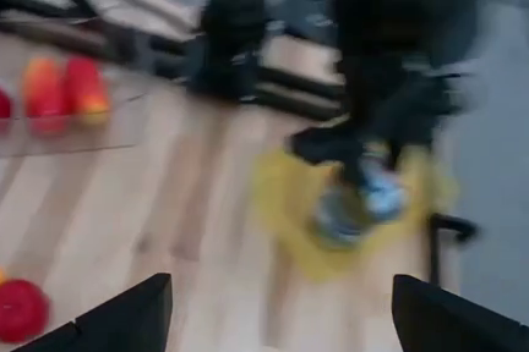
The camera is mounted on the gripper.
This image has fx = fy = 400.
**How far ahead of your fingertips is the fruit @ (15, 307), counting only the way the gripper faces?
A. 46.3 inches
B. 9.8 inches
C. 21.3 inches
D. 100.6 inches**
B. 9.8 inches

**In the wrist image, what vertical offset does the fruit @ (15, 307) have from the end effector's pointing axis?
A. up 6.5 inches
B. down 6.5 inches**
B. down 6.5 inches

**L/R offset to the fruit @ (15, 307) from the tips?
A. right 9.7 inches
B. left 9.7 inches**
B. left 9.7 inches

